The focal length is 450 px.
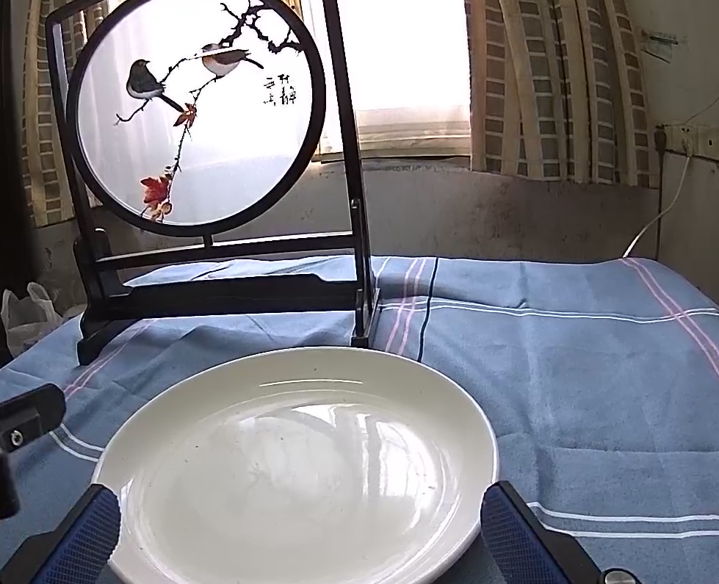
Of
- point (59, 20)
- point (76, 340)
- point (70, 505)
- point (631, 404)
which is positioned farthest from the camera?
point (76, 340)

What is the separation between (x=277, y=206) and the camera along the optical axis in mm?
1204

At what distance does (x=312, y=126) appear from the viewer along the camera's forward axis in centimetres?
43.7

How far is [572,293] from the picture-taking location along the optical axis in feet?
1.766

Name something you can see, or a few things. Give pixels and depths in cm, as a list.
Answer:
- blue striped tablecloth [630,389]: 33.8 cm
- white plate [461,441]: 27.4 cm

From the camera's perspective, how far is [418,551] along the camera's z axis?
0.203m

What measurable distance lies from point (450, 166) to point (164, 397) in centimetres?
93.5

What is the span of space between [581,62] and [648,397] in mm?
773

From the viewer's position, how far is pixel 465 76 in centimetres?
102.7

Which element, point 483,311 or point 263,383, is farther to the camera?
point 483,311

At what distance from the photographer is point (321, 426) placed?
1.056ft

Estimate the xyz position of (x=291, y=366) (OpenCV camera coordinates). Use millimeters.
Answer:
(-56, 62, 371)

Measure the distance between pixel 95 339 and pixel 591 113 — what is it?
98.6 cm

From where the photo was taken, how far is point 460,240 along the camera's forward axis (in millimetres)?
1134

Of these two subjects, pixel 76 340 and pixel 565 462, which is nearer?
pixel 565 462

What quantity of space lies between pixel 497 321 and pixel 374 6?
94.8cm

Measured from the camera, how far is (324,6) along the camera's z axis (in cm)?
37.5

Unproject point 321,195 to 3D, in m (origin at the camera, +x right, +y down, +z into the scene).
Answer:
(-0.096, -0.256, 1.171)
